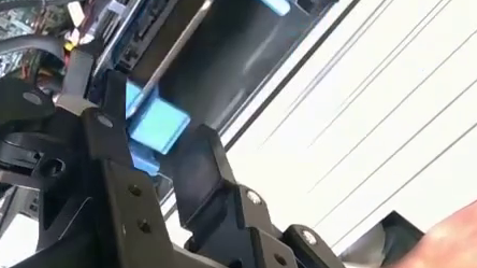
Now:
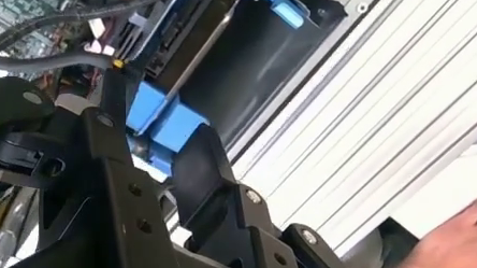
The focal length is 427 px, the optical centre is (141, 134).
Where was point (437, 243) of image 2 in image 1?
[443, 236]
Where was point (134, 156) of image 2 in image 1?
hidden
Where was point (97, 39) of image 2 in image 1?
[76, 27]
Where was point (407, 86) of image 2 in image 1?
[411, 76]
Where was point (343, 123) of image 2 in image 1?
[342, 115]
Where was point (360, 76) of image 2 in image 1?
[361, 66]
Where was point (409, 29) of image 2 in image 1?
[414, 15]
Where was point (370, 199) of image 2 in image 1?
[370, 194]
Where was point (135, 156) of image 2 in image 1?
hidden
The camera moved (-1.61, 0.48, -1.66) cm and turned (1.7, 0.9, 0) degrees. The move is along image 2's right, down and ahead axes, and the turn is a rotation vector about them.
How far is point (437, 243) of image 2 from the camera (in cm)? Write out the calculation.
Match in image 1: (443, 236)
Lens distortion: too large to triangulate
Estimated depth ≈ 61.5 cm
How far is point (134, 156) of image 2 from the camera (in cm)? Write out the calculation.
Match in image 1: hidden, so can't triangulate
Estimated depth ≈ 24.5 cm
